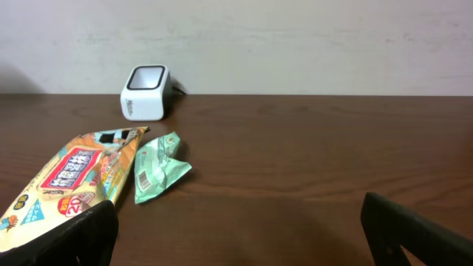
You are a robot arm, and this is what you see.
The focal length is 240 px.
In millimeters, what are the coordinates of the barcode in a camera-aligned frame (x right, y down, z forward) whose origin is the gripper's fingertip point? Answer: (-117, 30, 216)
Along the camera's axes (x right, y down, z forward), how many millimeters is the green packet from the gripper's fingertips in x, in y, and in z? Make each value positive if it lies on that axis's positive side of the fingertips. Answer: (-96, 15, 217)
